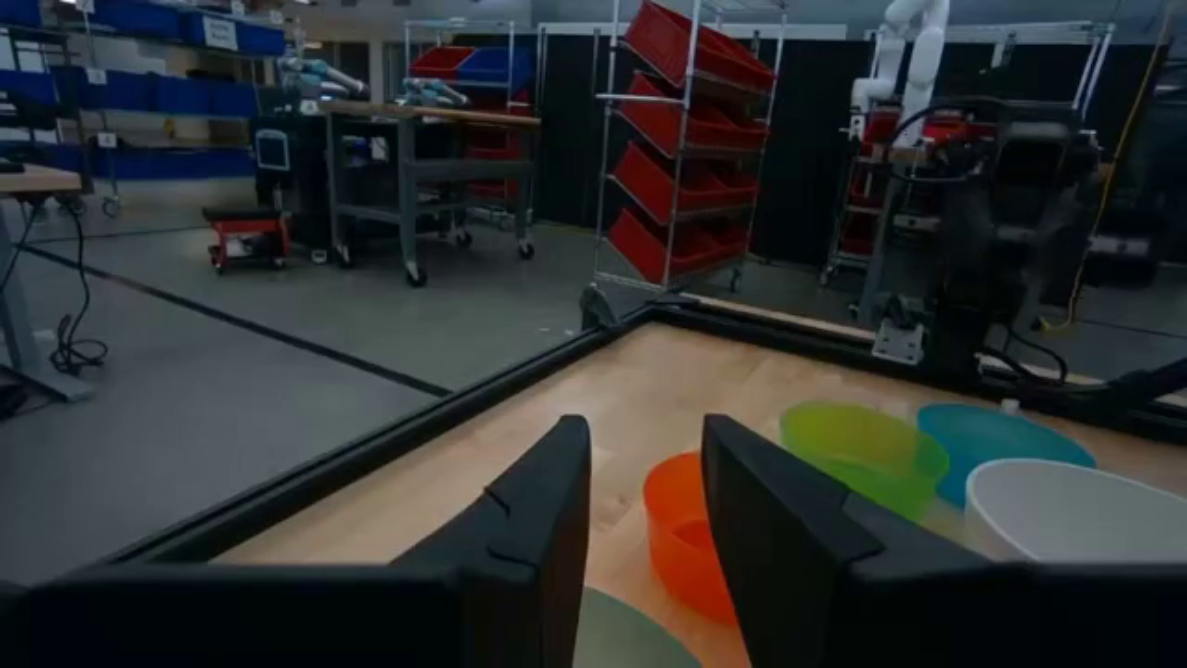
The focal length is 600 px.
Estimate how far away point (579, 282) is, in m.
4.143
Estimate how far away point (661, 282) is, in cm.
343.7
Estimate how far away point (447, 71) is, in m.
5.674
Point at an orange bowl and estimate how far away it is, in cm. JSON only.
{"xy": [687, 565], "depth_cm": 32.4}
